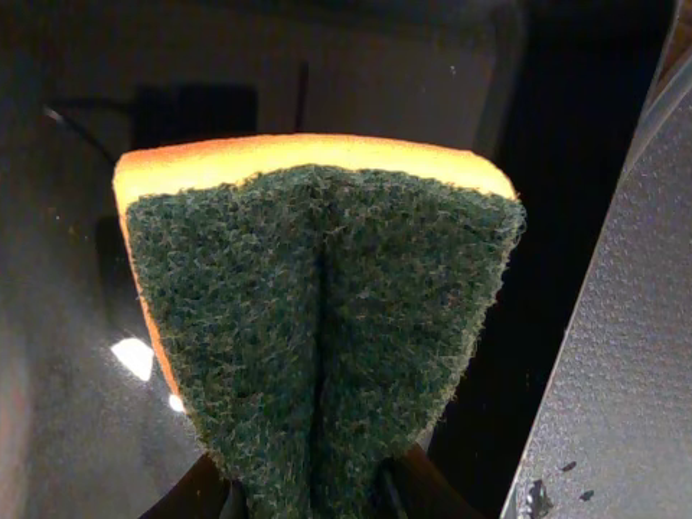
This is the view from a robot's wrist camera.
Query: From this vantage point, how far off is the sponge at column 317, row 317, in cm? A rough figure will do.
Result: about 7 cm
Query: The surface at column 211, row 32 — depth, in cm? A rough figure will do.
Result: about 12 cm
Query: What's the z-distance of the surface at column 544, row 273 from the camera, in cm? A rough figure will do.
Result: about 16 cm
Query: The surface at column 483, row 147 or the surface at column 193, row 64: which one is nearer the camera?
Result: the surface at column 193, row 64
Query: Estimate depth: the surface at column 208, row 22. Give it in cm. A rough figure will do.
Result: about 12 cm
